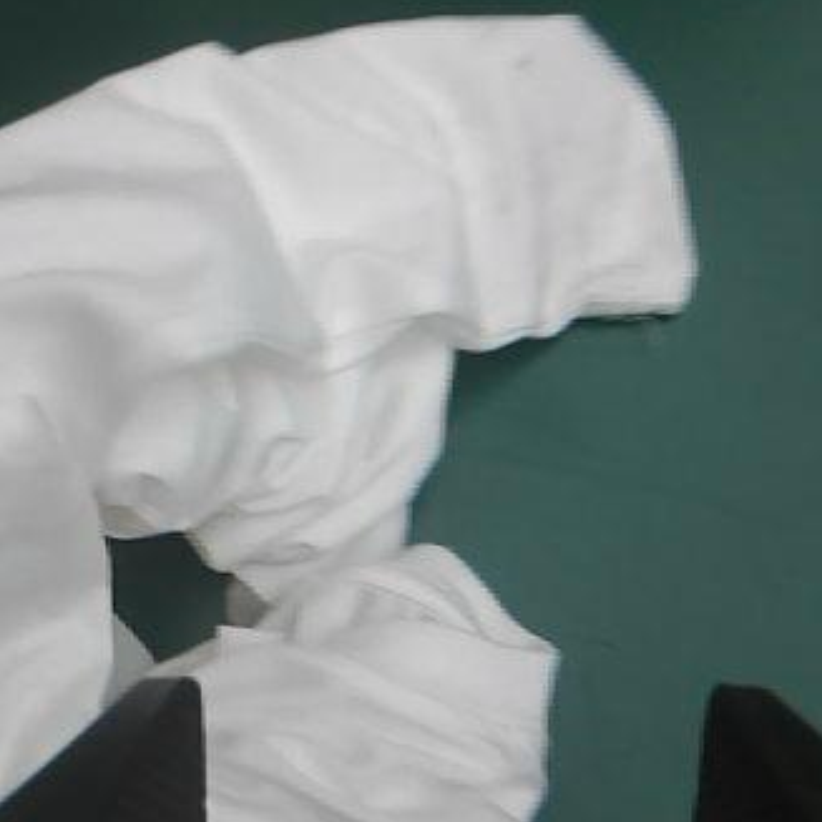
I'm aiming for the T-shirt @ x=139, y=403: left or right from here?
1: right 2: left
2
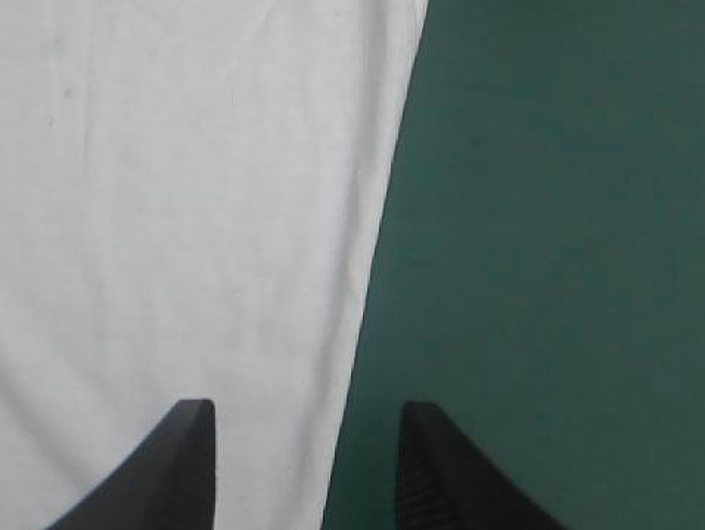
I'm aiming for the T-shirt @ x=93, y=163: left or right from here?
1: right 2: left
2
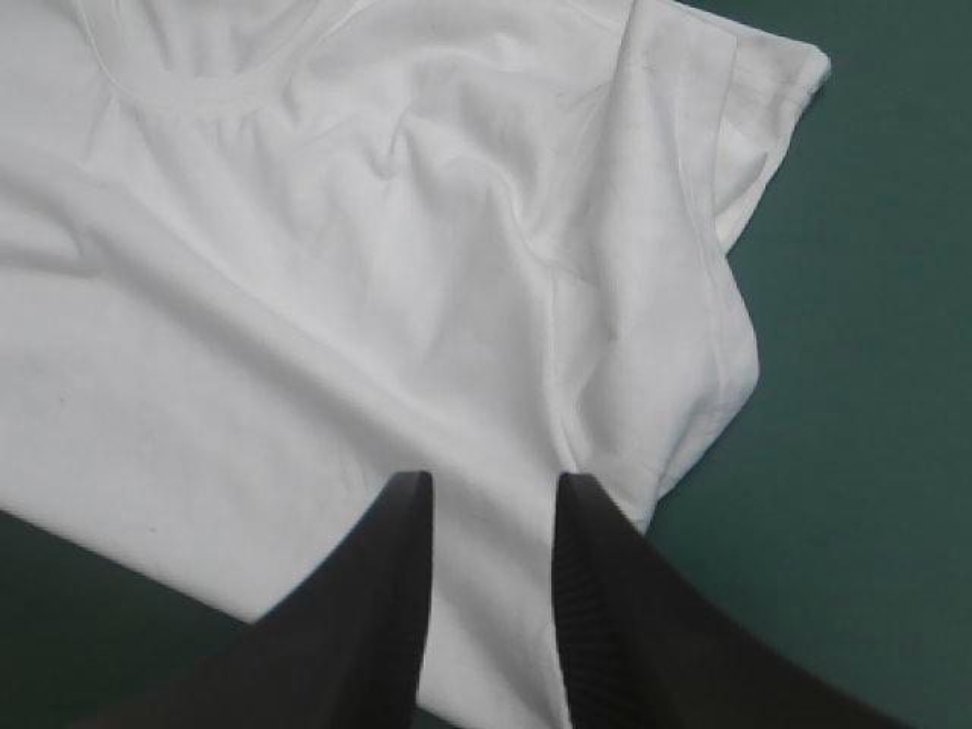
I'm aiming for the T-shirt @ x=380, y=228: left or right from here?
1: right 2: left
2
